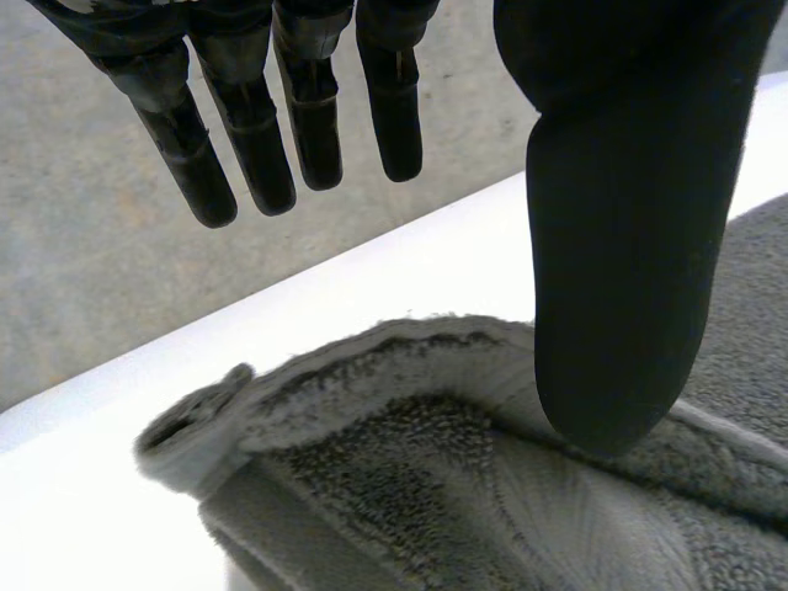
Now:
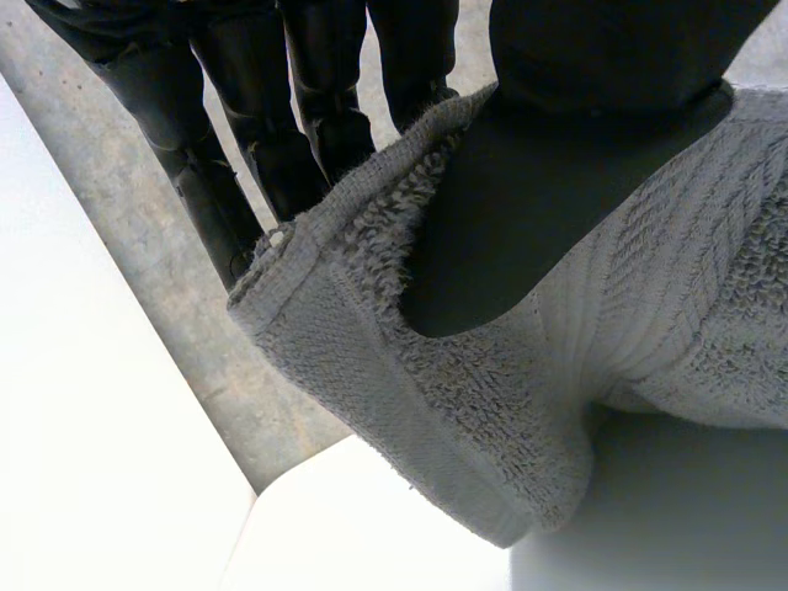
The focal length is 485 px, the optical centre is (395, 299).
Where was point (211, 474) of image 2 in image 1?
out of view
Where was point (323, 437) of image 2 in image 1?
[70, 364]
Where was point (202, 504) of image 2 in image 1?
out of view
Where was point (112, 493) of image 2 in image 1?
out of view
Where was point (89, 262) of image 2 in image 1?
out of view
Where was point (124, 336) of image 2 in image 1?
out of view
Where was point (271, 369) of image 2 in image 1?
[0, 286]
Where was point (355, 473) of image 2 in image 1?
[98, 402]
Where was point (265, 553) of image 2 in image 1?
out of view
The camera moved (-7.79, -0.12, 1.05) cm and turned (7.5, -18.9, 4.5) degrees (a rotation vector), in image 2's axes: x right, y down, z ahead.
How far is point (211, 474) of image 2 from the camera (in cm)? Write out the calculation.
Same point in image 1: out of view, so can't triangulate
Depth by eye ≈ 54.6 cm
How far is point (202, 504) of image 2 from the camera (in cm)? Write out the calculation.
Same point in image 1: out of view, so can't triangulate
Depth by eye ≈ 50.1 cm
